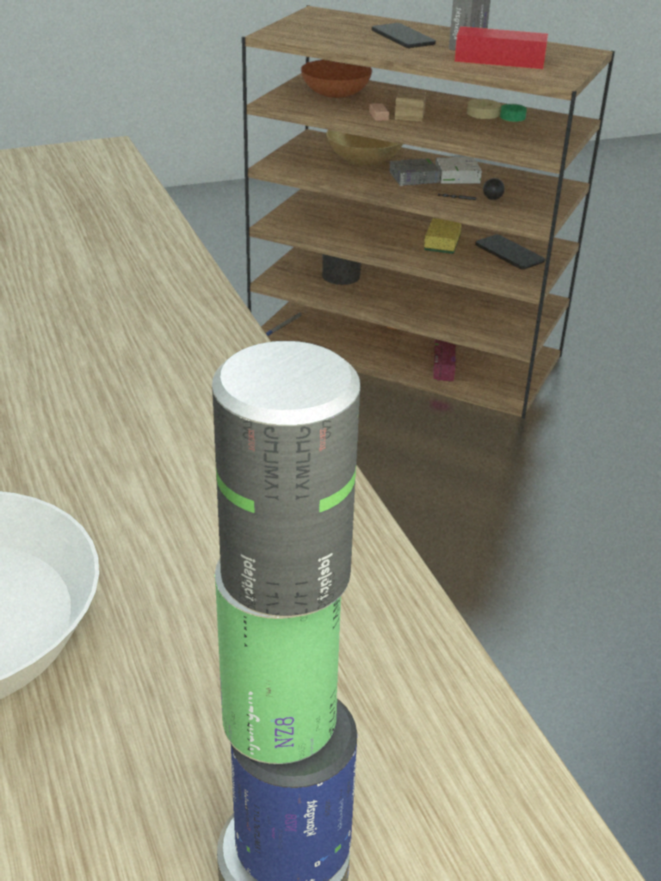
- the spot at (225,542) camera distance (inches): 20.2
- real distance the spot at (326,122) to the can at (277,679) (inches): 67.0
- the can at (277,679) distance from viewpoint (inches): 22.0
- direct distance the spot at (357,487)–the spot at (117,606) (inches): 10.5
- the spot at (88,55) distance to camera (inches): 114.5
